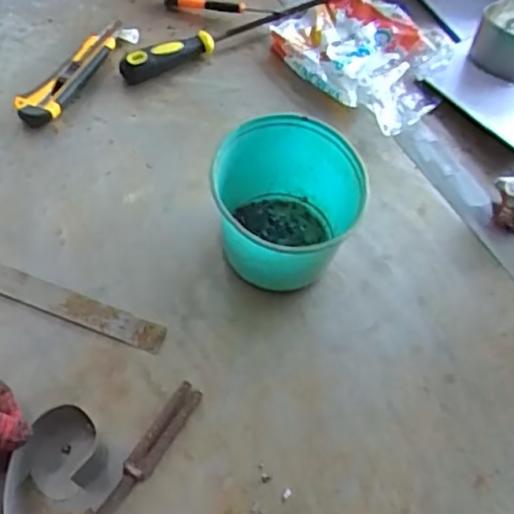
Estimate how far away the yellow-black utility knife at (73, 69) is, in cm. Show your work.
Edge pixels: (16, 112), (119, 27)
True size across the line of sight ≈ 14.5 cm
Size in pixels = √((119 − 16)² + (112 − 27)²) = 134 px
Focal length ≈ 620 px
Distance from the camera = focal length × true size / size in pixels = 620 × 14.5 / 134 = 67.1 cm
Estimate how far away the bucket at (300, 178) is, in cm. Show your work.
Edge pixels: (288, 113), (288, 292)
True size across the line of sight ≈ 15.8 cm
Size in pixels = 292 − 113 = 179 px
Distance from the camera = focal length × true size / size in pixels = 620 × 15.8 / 179 = 54.7 cm
